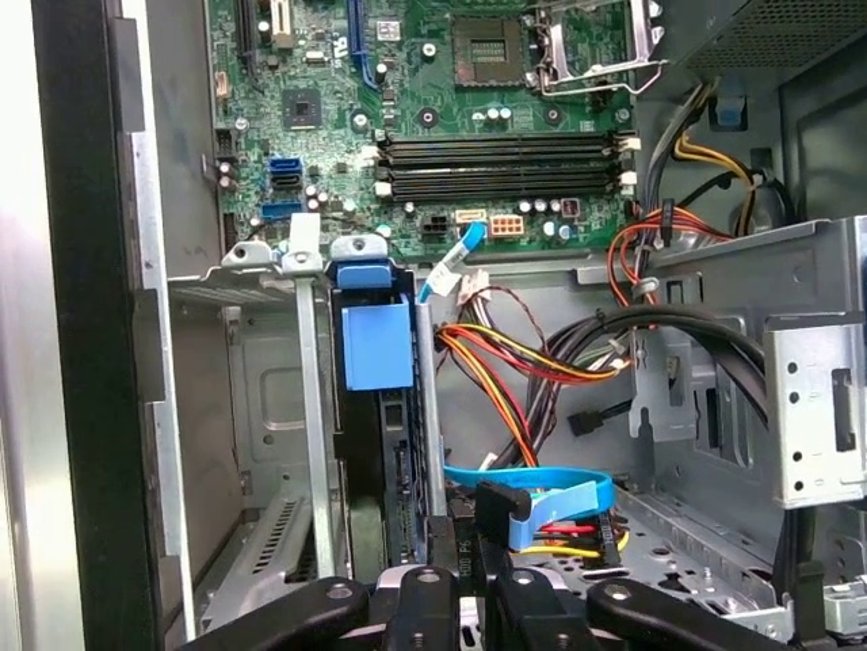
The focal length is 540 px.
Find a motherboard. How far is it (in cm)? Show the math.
Location: (396, 118)
Edges: (216, 130), (629, 130)
Apparent span = 629 - 216 = 413 px
True span ≈ 24.4 cm
Depth = focal length × true span / apparent span = 540 × 24.4 / 413 = 31.9 cm
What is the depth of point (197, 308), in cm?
26.2
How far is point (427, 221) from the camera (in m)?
0.30
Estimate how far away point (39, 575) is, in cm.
30.9
